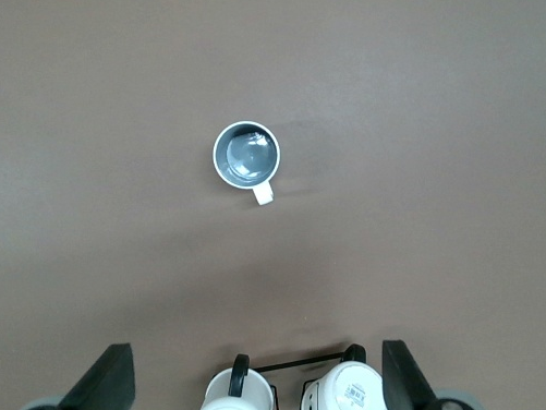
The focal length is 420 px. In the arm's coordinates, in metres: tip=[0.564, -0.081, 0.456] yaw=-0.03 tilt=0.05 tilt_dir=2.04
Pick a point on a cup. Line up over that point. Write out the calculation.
Cup: pixel (245, 149)
Spot straight below the gripper: (282, 213)
Gap right in the picture ~ -0.050 m
Gap up in the picture ~ 0.093 m
Picture right, in the arm's axes = (cos(yaw), sin(yaw)) = (cos(-0.03), sin(-0.03)) = (1.000, -0.030)
Picture up, in the arm's axes = (-sin(yaw), cos(yaw)) = (0.030, 1.000)
Move = gap right * picture right + gap up * picture up = -0.050 * (1.000, -0.030) + 0.093 * (0.030, 1.000) = (-0.047, 0.095) m
New position = tip + move = (0.564, -0.081) + (-0.047, 0.095) = (0.517, 0.014) m
Distance to move = sqrt((-0.047)**2 + 0.095**2) = 0.106 m
Lined up before the move (within 0.02 m)? 0.106 >= 0.02, so no
